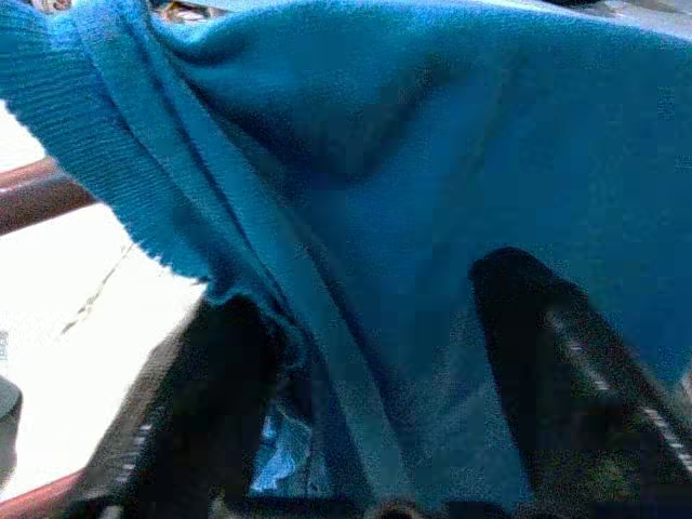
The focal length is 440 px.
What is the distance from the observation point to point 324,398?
8.3cm

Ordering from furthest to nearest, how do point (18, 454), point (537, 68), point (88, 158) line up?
point (18, 454) > point (537, 68) > point (88, 158)

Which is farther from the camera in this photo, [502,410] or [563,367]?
[502,410]

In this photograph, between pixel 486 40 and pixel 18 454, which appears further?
pixel 18 454

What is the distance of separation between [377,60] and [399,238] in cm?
3.4

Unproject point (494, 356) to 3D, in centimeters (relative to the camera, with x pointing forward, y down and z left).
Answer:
(8.8, 2.0, -3.0)

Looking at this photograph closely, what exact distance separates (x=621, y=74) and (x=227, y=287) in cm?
8.4

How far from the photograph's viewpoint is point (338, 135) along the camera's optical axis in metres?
0.07

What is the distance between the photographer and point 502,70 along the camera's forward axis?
0.258ft

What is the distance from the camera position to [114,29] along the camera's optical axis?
57 millimetres

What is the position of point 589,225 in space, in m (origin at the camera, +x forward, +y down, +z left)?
(0.098, -0.007, -0.055)

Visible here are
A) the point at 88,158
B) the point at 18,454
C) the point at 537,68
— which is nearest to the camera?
the point at 88,158

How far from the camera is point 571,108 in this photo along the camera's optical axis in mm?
87

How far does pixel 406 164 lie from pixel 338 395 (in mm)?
46

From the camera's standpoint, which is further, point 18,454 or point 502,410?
point 18,454

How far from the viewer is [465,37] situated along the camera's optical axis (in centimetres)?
7.3

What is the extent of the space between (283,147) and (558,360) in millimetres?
54

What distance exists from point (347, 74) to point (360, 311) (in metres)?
0.04

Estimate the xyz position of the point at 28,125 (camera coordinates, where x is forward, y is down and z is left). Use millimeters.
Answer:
(60, -18, 44)

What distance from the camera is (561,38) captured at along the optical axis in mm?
78

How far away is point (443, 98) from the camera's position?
0.08m

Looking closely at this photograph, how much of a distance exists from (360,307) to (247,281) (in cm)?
2.5

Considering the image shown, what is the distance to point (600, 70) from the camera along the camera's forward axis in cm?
8.4
